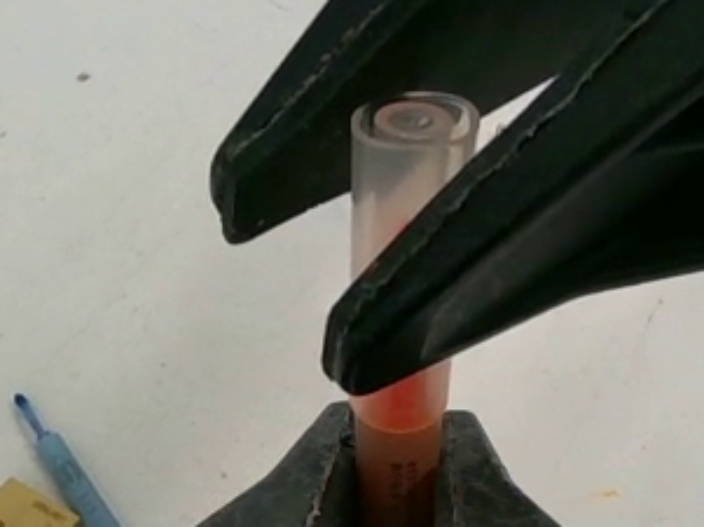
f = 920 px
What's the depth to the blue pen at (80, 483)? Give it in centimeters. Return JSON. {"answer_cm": 36.8}
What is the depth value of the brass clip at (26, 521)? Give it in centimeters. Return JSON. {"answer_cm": 35.2}
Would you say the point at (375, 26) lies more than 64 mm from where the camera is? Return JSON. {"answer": true}
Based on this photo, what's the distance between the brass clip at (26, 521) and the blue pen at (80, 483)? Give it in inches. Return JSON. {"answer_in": 1.0}
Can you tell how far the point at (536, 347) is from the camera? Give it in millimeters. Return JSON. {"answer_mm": 449}
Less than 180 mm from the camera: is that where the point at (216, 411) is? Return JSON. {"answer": false}
